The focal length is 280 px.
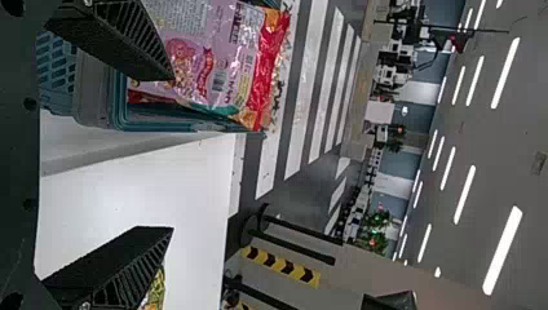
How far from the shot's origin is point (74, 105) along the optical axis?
0.771 ft

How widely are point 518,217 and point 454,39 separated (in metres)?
3.599

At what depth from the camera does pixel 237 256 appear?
2.731m

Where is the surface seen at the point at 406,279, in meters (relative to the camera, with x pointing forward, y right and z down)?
(2.655, 1.263, 1.205)

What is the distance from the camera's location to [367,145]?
7781 millimetres

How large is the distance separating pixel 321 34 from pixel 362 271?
8.941ft

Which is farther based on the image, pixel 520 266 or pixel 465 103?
pixel 465 103

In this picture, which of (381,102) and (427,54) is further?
(427,54)

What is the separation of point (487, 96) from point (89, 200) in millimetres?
7245

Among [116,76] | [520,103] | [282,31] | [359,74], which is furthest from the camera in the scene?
[359,74]

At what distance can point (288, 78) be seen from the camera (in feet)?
9.351

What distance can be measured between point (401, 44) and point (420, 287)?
7.569 meters

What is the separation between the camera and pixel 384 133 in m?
13.021

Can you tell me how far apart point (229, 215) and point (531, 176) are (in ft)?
11.676

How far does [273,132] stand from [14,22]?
2710 mm

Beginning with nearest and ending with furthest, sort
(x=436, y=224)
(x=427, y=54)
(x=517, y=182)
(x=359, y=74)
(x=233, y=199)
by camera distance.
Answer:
(x=233, y=199)
(x=517, y=182)
(x=359, y=74)
(x=436, y=224)
(x=427, y=54)

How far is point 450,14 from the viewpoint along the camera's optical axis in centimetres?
1185.7

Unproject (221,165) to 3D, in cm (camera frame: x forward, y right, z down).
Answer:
(69.0, -12.9, 3.0)

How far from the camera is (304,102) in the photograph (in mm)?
3469

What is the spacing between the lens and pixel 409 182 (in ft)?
47.649

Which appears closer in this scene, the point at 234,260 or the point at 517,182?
the point at 234,260

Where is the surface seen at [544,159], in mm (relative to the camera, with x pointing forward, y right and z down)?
(3103, 3018, 65)

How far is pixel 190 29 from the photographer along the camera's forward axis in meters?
0.359
